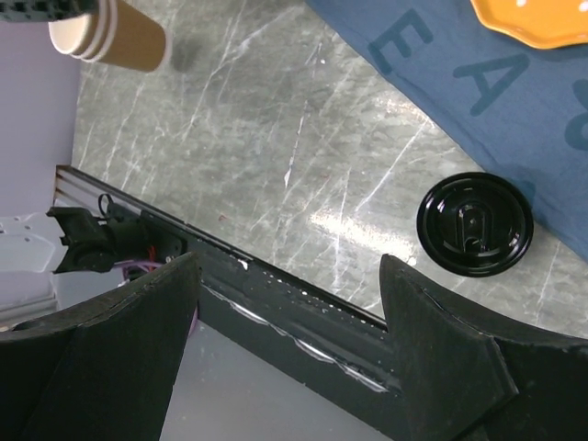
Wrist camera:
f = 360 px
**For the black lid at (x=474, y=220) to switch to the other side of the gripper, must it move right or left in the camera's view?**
left

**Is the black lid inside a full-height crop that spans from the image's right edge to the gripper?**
yes

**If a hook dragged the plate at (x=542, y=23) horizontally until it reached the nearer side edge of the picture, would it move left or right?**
right

